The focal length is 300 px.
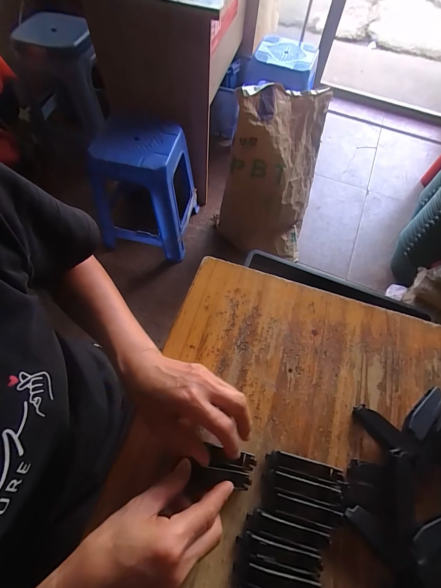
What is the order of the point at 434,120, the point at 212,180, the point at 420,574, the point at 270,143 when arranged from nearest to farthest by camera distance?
the point at 420,574 → the point at 270,143 → the point at 212,180 → the point at 434,120

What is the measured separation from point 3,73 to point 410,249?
66.90 inches

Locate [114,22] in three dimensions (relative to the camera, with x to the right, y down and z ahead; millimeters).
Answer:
(-349, -893, 974)

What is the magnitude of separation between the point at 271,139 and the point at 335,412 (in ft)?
2.833

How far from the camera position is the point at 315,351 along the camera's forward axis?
37.0 cm

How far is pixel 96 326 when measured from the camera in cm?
33.8

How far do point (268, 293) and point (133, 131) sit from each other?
0.914 metres

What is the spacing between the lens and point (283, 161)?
1000 millimetres

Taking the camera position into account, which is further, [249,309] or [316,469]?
[249,309]

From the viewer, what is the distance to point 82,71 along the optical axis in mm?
1143

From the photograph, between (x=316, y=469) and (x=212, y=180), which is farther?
(x=212, y=180)

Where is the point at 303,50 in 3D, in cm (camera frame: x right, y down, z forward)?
(36.4, -106.9, 130.1)

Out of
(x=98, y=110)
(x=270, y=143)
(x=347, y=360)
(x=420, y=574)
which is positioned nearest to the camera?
(x=420, y=574)

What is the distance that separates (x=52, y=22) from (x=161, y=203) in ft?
2.612

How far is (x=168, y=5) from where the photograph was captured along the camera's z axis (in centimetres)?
81.3

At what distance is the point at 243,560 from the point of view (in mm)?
266

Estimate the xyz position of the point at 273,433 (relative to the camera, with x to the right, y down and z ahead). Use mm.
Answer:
(58, 153, 324)

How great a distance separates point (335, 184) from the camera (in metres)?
1.616

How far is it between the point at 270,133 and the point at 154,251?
0.653 m

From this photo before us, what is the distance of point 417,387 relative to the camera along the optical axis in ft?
1.160

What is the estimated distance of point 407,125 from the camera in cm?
195.3

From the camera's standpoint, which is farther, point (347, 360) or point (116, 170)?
point (116, 170)

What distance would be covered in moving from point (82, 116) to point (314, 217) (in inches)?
45.42
